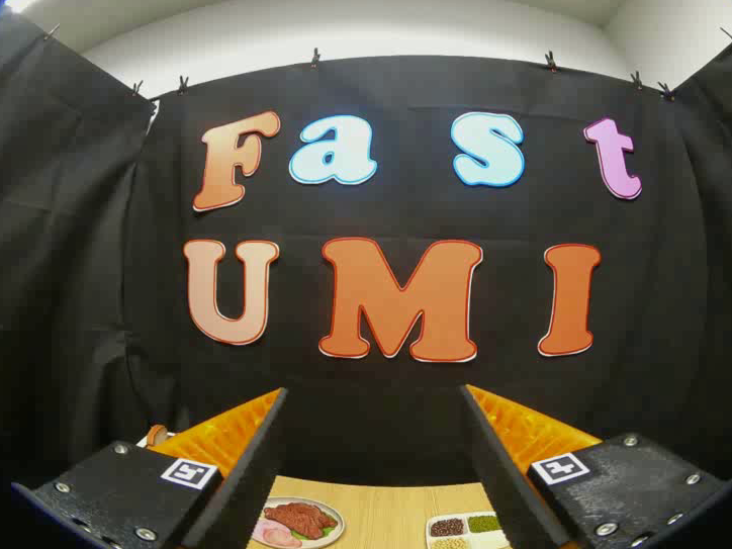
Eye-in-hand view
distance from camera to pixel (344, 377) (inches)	28.5
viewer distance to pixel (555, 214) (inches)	25.5
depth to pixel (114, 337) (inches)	30.9
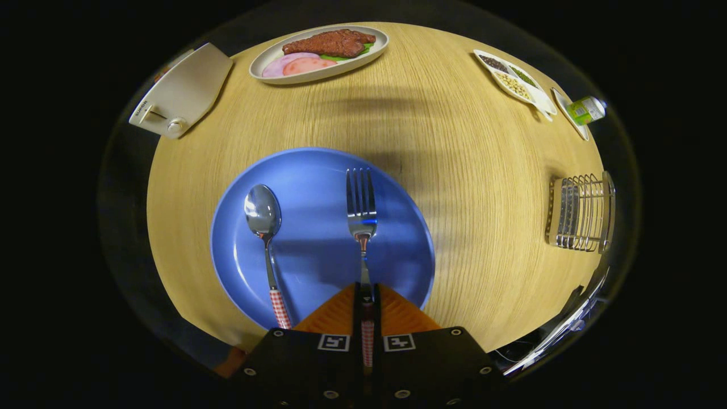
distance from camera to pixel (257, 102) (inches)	6.6
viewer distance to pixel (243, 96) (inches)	6.6
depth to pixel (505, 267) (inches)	6.3
